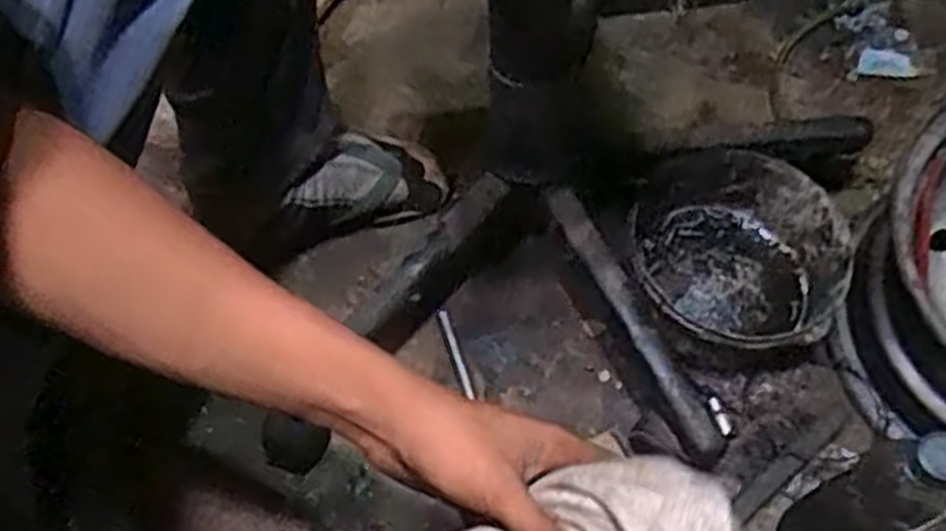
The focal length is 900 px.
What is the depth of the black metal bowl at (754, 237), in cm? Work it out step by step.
Endpoints: (629, 250), (853, 250)
Physical span ≈ 20.3 cm
Apparent span = 853 − 629 = 224 px
Distance from the camera = focal length × physical span / apparent span = 900 × 20.3 / 224 = 81.6 cm
